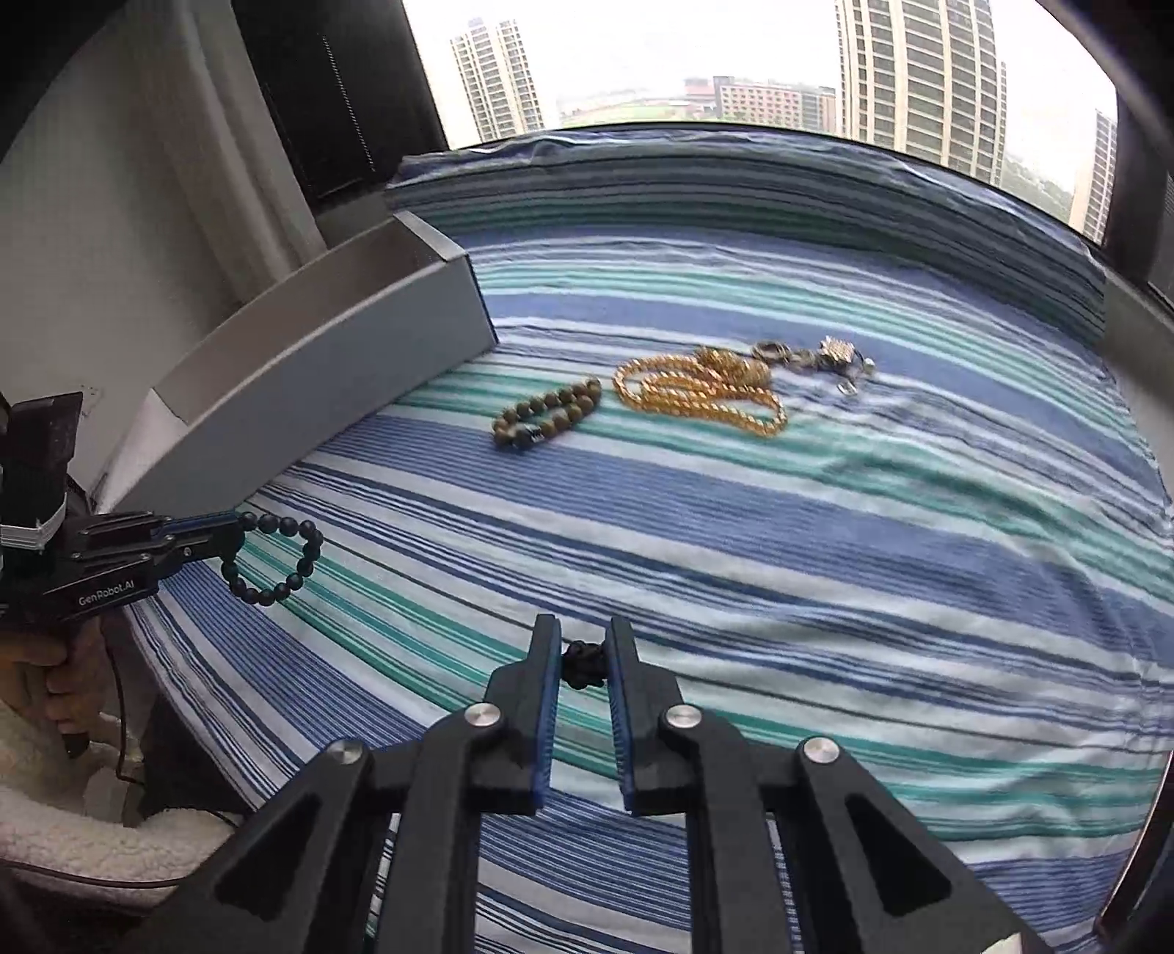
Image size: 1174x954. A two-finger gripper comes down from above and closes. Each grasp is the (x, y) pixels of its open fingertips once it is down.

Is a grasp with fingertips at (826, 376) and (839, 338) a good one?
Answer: Yes

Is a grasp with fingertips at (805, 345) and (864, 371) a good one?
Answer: Yes

